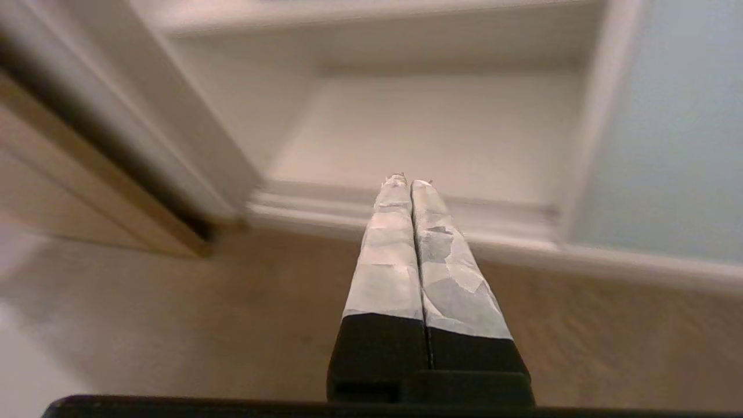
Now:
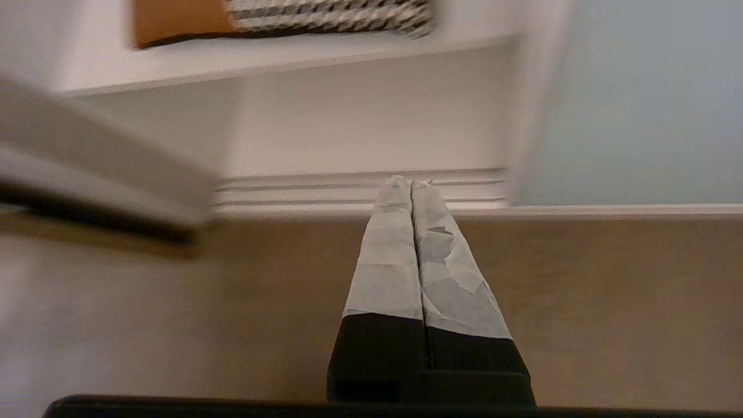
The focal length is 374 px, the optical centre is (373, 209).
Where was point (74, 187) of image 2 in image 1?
[128, 122]
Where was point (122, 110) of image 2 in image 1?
[198, 68]
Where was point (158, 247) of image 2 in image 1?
[179, 226]
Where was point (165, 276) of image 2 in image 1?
[174, 268]
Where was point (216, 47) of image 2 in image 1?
out of view
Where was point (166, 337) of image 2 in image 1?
[149, 332]
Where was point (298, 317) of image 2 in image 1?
[297, 335]
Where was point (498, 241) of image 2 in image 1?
[544, 291]
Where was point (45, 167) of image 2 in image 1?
[112, 86]
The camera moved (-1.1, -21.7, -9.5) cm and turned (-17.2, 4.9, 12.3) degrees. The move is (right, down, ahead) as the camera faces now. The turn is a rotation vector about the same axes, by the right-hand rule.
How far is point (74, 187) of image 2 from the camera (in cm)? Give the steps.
In image 1: (128, 122)
Lens distortion: small
Without the rotation = (128, 122) rotated by (17.2, -4.9, -12.3) degrees = (21, 52)
Disparity in y = 52 - 187 = -135 px
Pixels from centre = 52 - 209 = -157 px
Depth = (focal length × move down - pixels from centre × move ahead) / disparity = (374 × (-21.7) - (-157) × (-9.5)) / (-135) = (-8115.8 - 1491.5) / (-135) = -9607.3 / (-135) = 71.2 cm
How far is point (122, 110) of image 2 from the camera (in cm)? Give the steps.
In image 1: (198, 68)
Lens distortion: small
Without the rotation = (198, 68) rotated by (17.2, -4.9, -12.3) degrees = (77, -35)
Disparity in y = -35 - 110 = -145 px
Pixels from centre = -35 - 209 = -244 px
Depth = (focal length × move down - pixels from centre × move ahead) / disparity = (374 × (-21.7) - (-244) × (-9.5)) / (-145) = (-8115.8 - 2318) / (-145) = -10433.8 / (-145) = 72.0 cm
